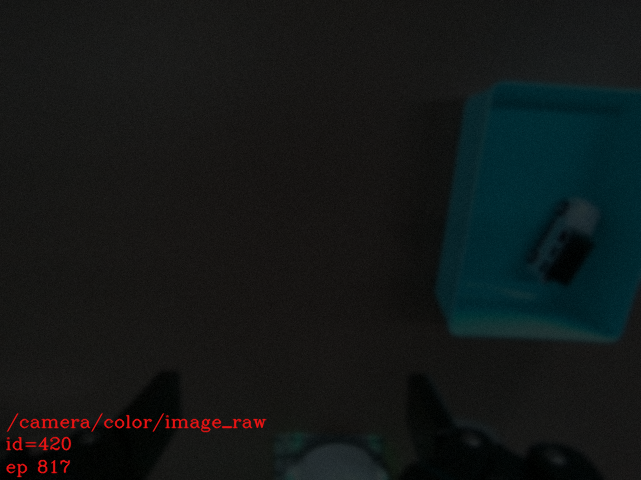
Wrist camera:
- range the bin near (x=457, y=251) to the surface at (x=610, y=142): 0.292 meters
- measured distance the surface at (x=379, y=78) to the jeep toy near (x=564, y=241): 0.345 meters
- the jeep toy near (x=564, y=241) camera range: 0.543 meters
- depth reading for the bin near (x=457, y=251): 0.489 meters
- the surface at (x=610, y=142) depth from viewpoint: 0.548 meters
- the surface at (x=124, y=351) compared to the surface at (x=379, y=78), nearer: the surface at (x=379, y=78)
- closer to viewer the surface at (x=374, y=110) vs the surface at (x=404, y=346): the surface at (x=374, y=110)
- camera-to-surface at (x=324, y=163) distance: 0.549 meters
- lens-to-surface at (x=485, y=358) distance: 0.649 meters
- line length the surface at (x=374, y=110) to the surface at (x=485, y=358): 0.445 meters
